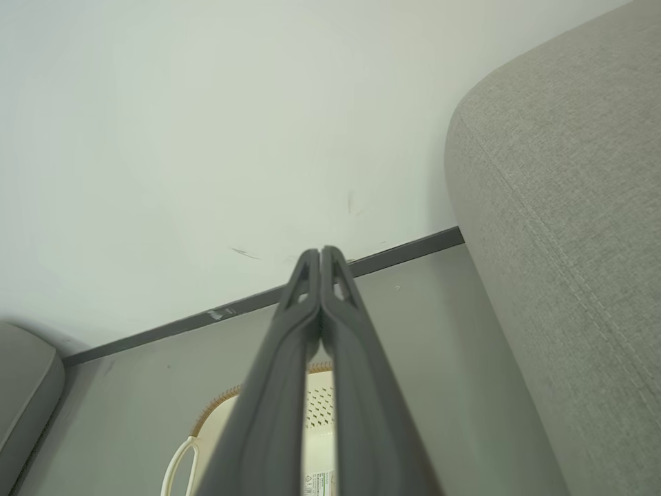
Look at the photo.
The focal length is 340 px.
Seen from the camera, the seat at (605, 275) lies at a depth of 18.3 cm.
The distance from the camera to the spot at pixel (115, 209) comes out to 61.4 cm.
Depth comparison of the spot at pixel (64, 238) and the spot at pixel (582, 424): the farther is the spot at pixel (64, 238).
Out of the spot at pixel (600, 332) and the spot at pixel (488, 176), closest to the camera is the spot at pixel (600, 332).
